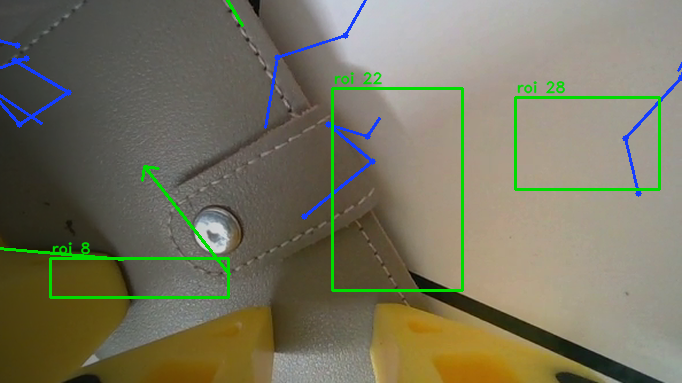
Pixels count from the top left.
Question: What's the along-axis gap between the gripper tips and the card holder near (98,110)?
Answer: 1.8 centimetres

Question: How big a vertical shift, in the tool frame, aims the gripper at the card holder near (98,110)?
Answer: 4.1 centimetres up

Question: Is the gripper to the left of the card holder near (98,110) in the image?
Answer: no

